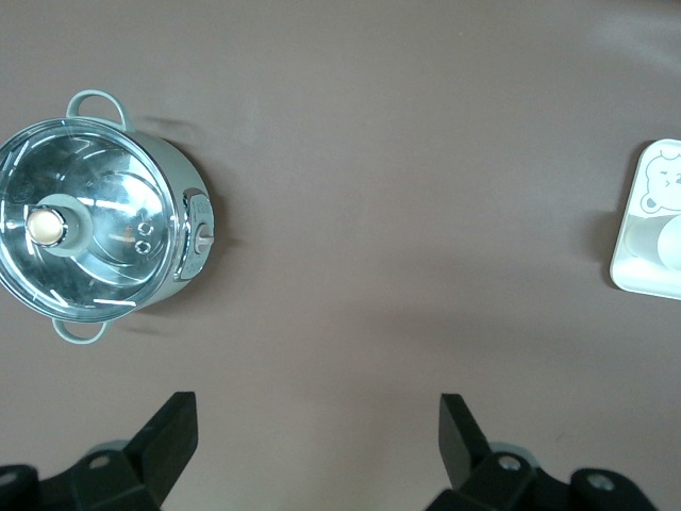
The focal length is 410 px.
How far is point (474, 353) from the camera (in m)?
0.634
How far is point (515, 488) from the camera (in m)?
0.094
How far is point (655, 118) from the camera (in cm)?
57.9
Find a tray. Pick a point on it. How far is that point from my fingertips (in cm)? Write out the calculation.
Where the fingertips would meet: at (317, 416), depth ≈ 16.4 cm
Tray: at (652, 201), depth ≈ 58.9 cm
Ahead = object depth - fingertip depth = 58.9 - 16.4 = 42.5 cm
Right of the fingertips ≈ 45.6 cm
Down from the fingertips ≈ -14.6 cm
Distance = √(ahead² + right² + down²) = √(42.5² + 45.6² + (-14.6)²) = 64.0 cm
